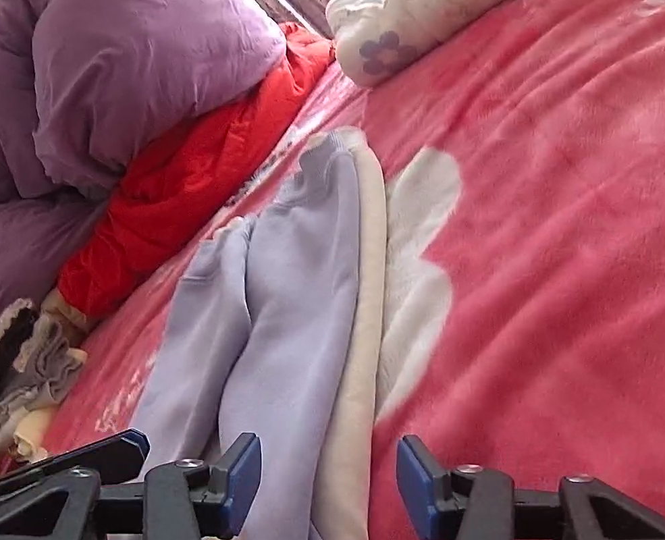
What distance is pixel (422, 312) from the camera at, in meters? 0.223
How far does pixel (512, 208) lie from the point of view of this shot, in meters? 0.223
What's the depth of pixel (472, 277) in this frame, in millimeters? 215
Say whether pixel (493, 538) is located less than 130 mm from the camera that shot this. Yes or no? yes
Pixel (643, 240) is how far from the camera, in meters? 0.155
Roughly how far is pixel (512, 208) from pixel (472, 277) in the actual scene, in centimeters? 4.0
